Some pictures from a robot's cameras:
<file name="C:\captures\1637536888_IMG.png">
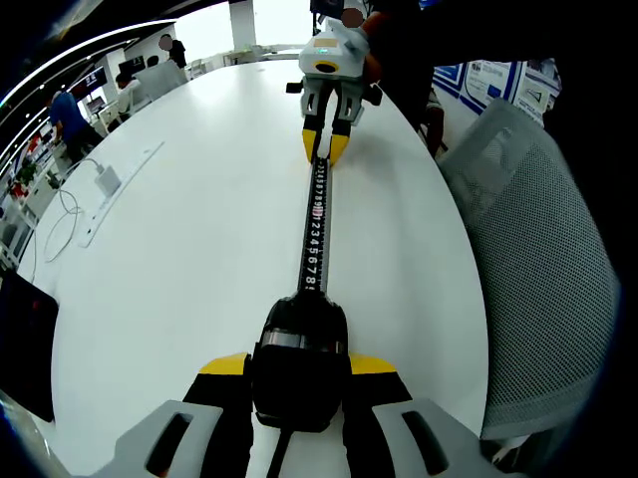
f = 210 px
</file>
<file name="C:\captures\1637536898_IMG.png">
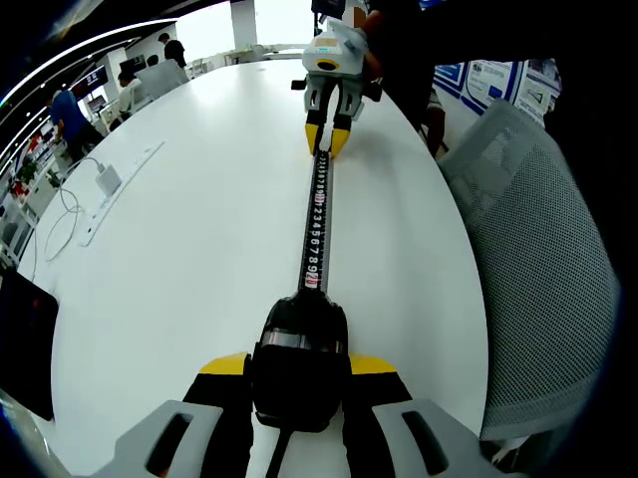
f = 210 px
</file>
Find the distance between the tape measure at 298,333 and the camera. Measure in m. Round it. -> 0.08
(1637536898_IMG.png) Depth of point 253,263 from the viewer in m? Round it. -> 0.20
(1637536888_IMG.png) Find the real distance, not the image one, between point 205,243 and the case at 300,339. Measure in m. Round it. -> 0.18
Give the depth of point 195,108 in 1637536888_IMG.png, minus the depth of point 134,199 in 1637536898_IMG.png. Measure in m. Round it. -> 0.23
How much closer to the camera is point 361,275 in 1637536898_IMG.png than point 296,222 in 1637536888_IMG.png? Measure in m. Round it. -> 0.03
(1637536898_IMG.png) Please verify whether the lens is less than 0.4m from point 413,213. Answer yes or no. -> Yes
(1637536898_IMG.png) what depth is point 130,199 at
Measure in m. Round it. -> 0.26
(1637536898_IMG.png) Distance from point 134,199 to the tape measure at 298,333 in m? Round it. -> 0.36
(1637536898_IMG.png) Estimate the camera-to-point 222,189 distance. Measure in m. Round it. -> 0.26
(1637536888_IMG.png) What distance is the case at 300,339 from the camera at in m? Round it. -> 0.08
